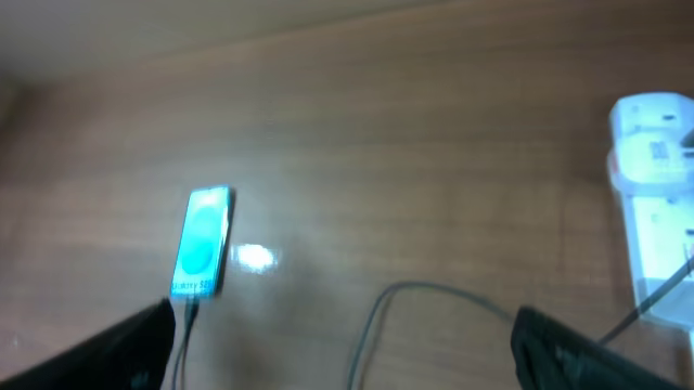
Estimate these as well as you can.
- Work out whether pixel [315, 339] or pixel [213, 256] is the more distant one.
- Pixel [213, 256].
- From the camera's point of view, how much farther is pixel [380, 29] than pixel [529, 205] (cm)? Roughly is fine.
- About 17 centimetres.
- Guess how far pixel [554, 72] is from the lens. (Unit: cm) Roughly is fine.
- About 40 centimetres.
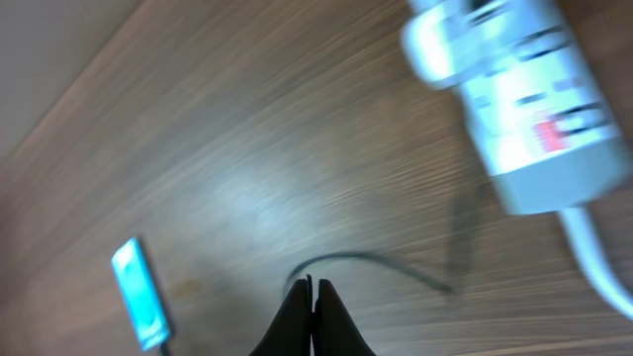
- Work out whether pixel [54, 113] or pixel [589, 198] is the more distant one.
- Pixel [54, 113].
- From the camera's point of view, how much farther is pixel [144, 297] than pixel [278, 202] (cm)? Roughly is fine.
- About 10 centimetres.
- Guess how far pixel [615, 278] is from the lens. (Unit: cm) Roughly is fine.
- About 20 centimetres.
